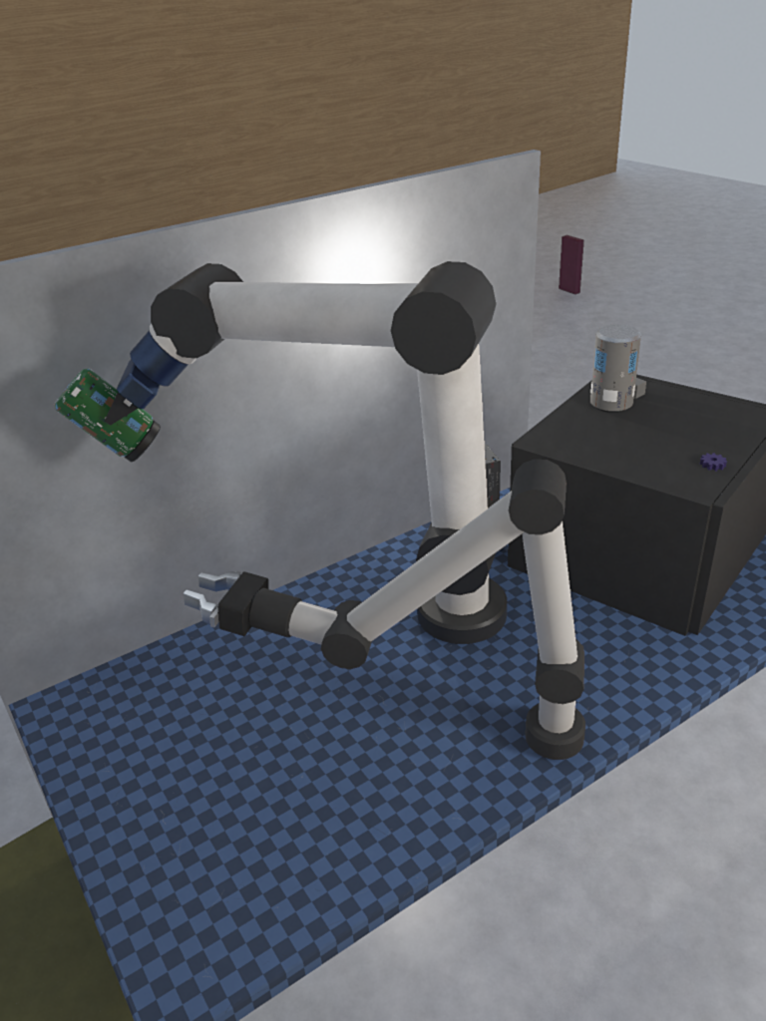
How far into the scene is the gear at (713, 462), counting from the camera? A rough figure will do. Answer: About 1.2 m
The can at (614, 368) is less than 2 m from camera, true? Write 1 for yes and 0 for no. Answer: 1
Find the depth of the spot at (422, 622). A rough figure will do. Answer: About 1.3 m
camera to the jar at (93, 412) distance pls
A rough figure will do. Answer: About 1.2 m
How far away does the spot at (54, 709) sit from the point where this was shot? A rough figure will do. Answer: About 1.2 m
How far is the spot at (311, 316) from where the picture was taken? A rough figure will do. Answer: About 1.1 m
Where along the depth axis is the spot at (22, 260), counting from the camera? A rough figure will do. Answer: About 1.3 m
